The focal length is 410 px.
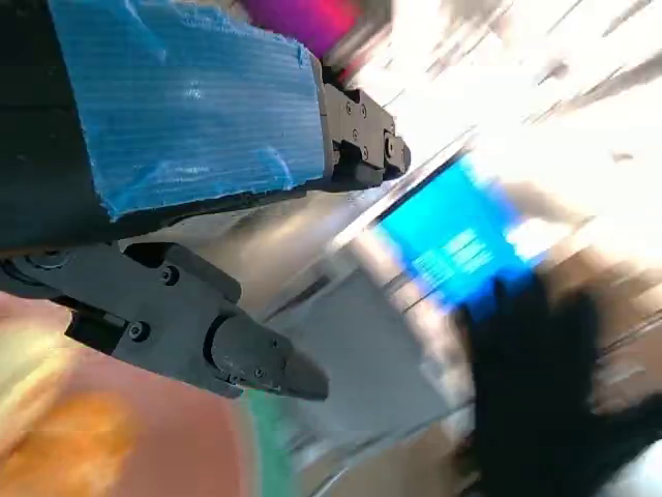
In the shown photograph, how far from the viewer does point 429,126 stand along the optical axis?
164.98 inches

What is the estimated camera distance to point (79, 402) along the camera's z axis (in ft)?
0.81

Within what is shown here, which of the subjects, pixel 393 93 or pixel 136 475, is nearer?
pixel 136 475

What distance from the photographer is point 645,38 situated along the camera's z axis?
317.6 centimetres

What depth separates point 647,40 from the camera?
10.412ft

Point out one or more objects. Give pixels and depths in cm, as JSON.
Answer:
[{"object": "pink bowl wall", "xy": [156, 445], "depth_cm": 29.7}]

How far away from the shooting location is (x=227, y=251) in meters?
2.12

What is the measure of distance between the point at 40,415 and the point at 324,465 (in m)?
1.60

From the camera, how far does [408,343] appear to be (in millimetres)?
1045

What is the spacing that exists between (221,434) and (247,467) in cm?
3.4

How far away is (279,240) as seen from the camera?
2.80 meters

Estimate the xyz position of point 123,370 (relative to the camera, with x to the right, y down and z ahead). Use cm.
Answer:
(-15.4, 8.9, 30.0)

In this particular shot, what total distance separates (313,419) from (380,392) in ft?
0.74

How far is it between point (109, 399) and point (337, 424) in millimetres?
962

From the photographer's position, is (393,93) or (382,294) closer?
(382,294)

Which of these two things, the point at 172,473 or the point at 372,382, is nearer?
the point at 172,473

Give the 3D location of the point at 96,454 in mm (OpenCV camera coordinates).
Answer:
(-132, 115, 227)

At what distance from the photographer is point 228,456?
0.29 meters
